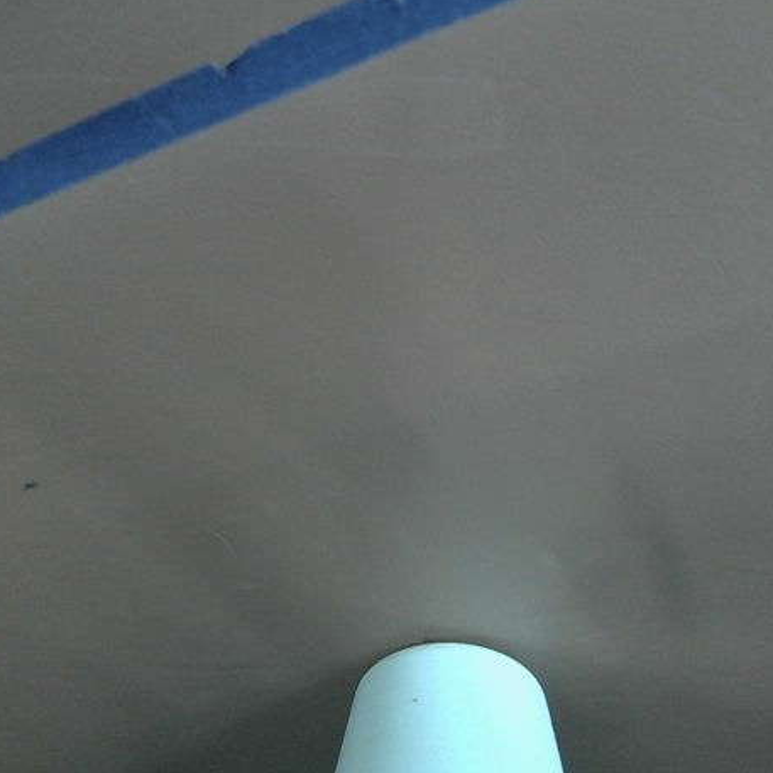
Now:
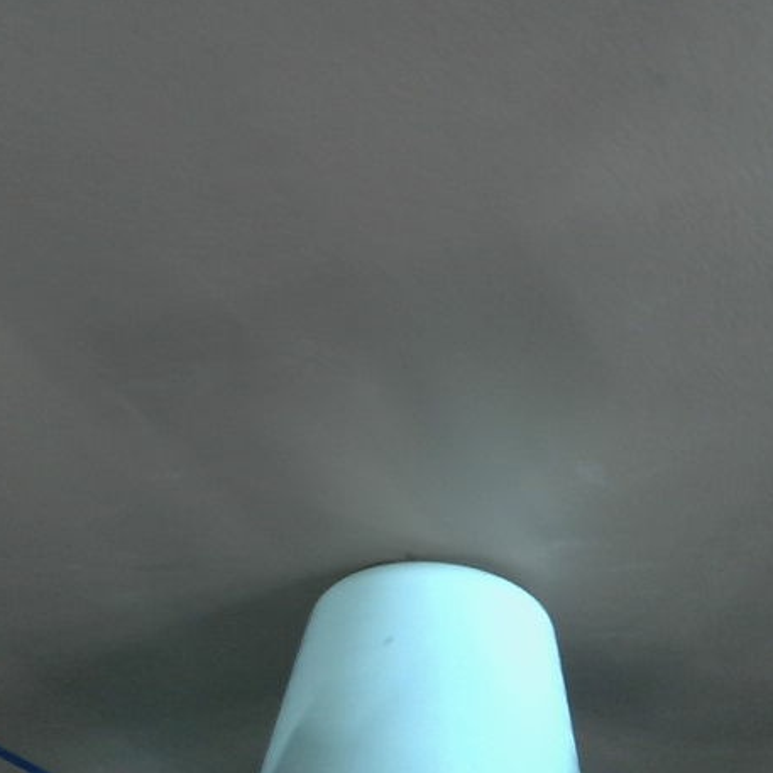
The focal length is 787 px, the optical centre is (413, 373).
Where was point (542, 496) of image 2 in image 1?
[517, 582]
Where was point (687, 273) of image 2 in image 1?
[582, 417]
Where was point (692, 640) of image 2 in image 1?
[659, 696]
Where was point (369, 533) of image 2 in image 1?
[393, 623]
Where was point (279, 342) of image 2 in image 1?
[319, 483]
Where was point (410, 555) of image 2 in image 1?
[426, 638]
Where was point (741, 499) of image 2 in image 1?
[663, 572]
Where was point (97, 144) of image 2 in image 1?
[202, 370]
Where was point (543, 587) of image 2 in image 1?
[532, 657]
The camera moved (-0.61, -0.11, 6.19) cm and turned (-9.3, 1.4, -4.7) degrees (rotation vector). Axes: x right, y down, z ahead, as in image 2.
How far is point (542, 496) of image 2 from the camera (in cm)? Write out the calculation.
Match in image 1: (517, 582)
Lens distortion: small
Without the rotation = (517, 582) rotated by (9.3, -1.4, 4.7) degrees = (483, 456)
Parallax in x = 483 - 542 = -59 px
Pixels from centre = 483 - 413 = 70 px
Depth = (focal length * move right - pixels from centre * move ahead) / parallax = (787 * (-0.61) - 70 * 6.19) / (-59) = (-480.07 - 433.3) / (-59) = -913.37 / (-59) = 15.5 cm
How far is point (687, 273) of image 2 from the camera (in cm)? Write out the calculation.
Match in image 1: (582, 417)
Lens distortion: small
Without the rotation = (582, 417) rotated by (9.3, -1.4, 4.7) degrees = (563, 302)
Parallax in x = 563 - 687 = -124 px
Pixels from centre = 563 - 413 = 150 px
Depth = (focal length * move right - pixels from centre * move ahead) / parallax = (787 * (-0.61) - 150 * 6.19) / (-124) = (-480.07 - 928.5) / (-124) = -1408.57 / (-124) = 11.4 cm
